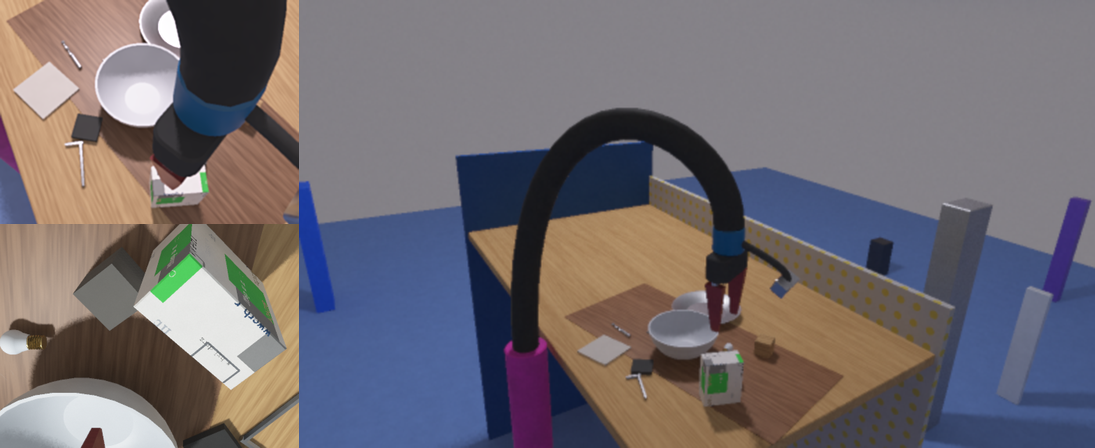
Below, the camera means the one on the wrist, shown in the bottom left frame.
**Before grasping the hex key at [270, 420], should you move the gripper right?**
yes

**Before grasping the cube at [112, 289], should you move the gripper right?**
no

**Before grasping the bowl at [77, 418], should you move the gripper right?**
no

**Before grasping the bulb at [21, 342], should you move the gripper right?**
no

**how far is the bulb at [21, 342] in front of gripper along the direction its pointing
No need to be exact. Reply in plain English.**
Projected onto the approach axis, the distance from the fingertips to the bulb at [21, 342] comes to 16cm.

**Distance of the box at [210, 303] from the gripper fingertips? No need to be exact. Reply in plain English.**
The gap between the jaw tips and the box at [210, 303] is about 8cm.

